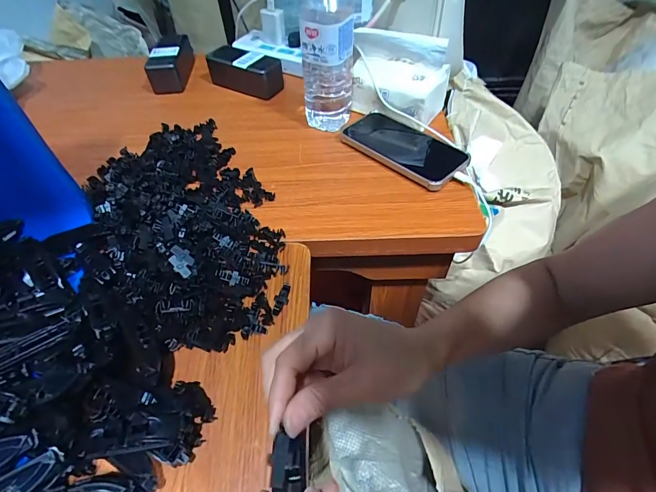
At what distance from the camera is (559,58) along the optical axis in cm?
105.6

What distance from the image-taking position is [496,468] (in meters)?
0.389

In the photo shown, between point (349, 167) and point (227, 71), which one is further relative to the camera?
point (227, 71)

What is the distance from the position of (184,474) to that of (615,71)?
1.104 metres

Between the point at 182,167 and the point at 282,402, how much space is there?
1.172ft

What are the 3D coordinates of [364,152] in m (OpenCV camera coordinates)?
(0.050, -0.129, 0.511)

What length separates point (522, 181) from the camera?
65.6 centimetres

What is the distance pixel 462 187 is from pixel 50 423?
46.5cm

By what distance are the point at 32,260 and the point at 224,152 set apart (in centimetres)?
25.8

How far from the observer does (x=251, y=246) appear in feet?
1.341

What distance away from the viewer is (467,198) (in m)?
0.455

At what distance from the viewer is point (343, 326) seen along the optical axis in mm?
232

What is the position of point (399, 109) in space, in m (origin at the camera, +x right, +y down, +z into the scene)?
(0.099, -0.190, 0.518)

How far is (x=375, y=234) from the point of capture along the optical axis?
1.389ft

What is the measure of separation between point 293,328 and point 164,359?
0.385ft

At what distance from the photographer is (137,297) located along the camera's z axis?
0.343m

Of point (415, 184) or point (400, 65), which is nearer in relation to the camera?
point (415, 184)

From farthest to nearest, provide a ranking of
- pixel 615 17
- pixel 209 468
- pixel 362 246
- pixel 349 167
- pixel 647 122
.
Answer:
1. pixel 615 17
2. pixel 647 122
3. pixel 349 167
4. pixel 362 246
5. pixel 209 468

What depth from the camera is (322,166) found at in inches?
19.63

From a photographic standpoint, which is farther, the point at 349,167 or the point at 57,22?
the point at 57,22

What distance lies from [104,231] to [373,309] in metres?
0.383

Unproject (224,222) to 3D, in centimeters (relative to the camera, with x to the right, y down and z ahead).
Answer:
(-11.6, -2.6, 41.1)

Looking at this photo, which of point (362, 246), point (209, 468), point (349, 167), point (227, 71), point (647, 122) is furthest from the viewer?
point (647, 122)
